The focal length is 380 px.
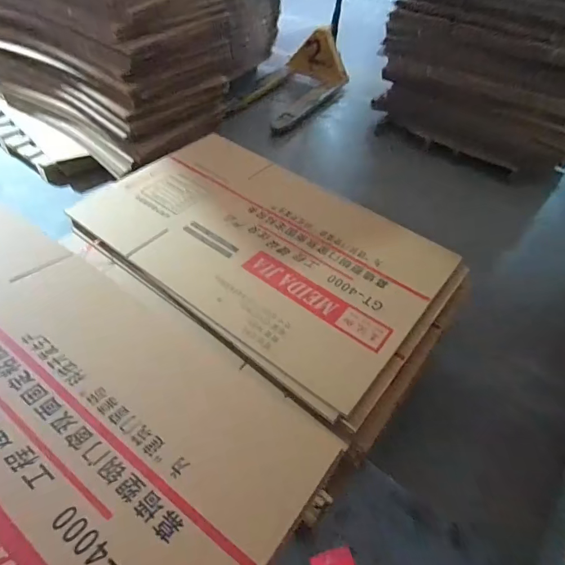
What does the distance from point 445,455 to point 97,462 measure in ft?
4.307

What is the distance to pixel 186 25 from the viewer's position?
2.234 m

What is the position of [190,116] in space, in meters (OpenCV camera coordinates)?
(-0.605, -1.073, 2.574)

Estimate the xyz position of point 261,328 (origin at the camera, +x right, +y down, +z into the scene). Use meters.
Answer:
(-0.072, 0.156, 1.257)

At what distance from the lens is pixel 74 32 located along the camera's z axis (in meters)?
2.105

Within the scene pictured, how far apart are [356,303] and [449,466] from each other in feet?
2.434

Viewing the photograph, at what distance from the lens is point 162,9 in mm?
2064

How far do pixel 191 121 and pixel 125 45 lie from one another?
2.184 feet

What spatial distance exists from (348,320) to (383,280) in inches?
8.97

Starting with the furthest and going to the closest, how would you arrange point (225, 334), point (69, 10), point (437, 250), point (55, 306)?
1. point (69, 10)
2. point (437, 250)
3. point (225, 334)
4. point (55, 306)

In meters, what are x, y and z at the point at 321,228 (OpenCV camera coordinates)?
(0.163, -0.223, 1.666)

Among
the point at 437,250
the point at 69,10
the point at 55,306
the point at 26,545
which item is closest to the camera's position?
the point at 26,545

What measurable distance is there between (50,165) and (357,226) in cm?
191.4

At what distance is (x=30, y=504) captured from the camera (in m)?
0.631

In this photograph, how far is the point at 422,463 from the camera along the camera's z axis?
148.8cm

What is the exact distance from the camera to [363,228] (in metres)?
1.617

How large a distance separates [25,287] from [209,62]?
205.3cm

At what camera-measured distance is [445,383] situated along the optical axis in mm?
1516

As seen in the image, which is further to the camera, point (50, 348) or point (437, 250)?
point (437, 250)

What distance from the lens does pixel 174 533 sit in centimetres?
64.1

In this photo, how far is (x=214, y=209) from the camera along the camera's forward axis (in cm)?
162.6

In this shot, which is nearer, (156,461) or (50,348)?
(156,461)

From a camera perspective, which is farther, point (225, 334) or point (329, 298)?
point (329, 298)
